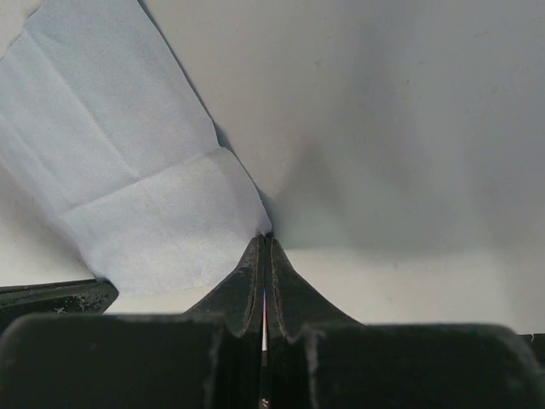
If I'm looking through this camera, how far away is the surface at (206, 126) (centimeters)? Approx. 13.5 cm
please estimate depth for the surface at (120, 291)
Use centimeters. Approx. 22.4 cm
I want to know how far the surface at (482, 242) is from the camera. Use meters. Approx. 0.118 m
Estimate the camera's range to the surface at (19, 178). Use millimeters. Approx. 205 mm
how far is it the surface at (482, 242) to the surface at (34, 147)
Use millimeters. Approx. 204 mm
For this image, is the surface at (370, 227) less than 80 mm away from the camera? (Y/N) N
